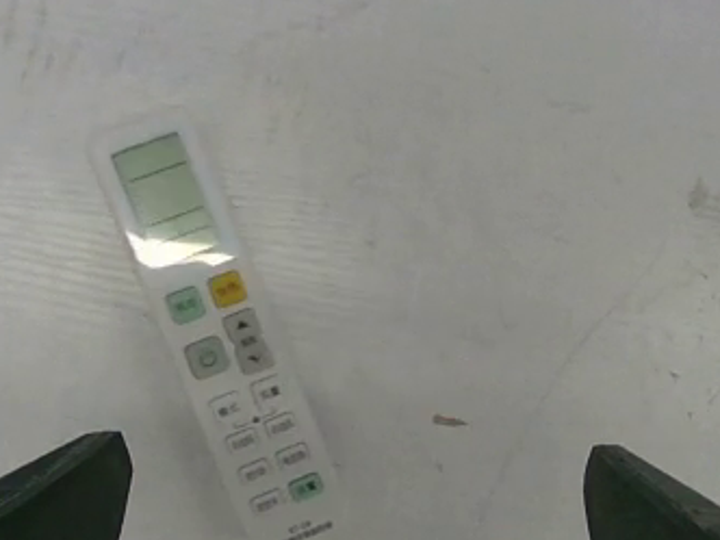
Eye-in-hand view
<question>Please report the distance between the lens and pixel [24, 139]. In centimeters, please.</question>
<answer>28.5</answer>
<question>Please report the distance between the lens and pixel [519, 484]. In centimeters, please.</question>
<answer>30.9</answer>
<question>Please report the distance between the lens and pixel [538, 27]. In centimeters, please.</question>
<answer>31.7</answer>
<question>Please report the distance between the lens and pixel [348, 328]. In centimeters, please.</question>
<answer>30.0</answer>
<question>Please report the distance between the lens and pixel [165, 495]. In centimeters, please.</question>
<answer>28.8</answer>
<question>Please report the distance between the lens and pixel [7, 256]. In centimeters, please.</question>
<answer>28.3</answer>
